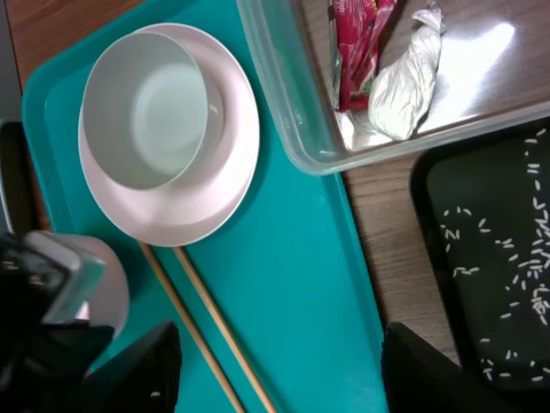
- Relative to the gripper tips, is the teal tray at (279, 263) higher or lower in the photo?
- higher
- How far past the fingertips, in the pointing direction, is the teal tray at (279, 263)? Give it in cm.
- about 18.8 centimeters
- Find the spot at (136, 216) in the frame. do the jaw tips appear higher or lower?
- lower
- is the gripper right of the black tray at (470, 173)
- no
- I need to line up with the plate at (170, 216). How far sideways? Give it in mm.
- left: 100 millimeters
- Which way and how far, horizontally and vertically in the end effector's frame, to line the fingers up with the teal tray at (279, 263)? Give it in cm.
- left: 0.2 centimeters / down: 10.0 centimeters
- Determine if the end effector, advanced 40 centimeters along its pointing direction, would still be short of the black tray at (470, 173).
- no
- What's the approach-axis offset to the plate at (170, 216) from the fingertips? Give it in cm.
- about 22.8 centimeters
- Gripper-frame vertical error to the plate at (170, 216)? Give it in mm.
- down: 77 millimeters
